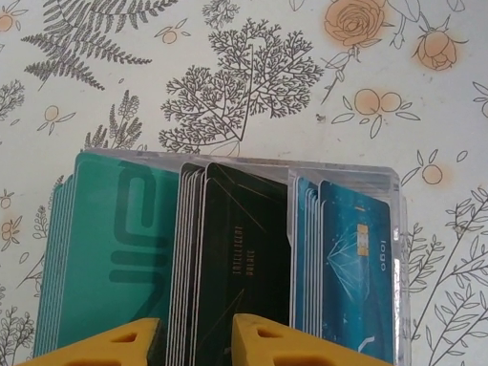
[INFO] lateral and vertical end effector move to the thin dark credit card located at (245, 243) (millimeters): right by 15 / up by 7
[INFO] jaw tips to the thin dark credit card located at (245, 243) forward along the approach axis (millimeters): 31
